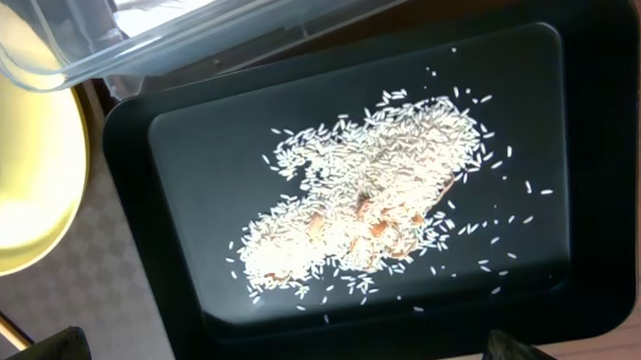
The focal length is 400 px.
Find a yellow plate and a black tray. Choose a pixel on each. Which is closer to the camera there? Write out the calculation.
Yellow plate: pixel (18, 127), depth ≈ 25.7 cm
Black tray: pixel (547, 55), depth ≈ 22.0 cm
Compare the depths: 22.0 < 25.7
Closer to the camera: black tray
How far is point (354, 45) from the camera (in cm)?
20.8
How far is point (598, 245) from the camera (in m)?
0.234
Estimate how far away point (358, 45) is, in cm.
21.1
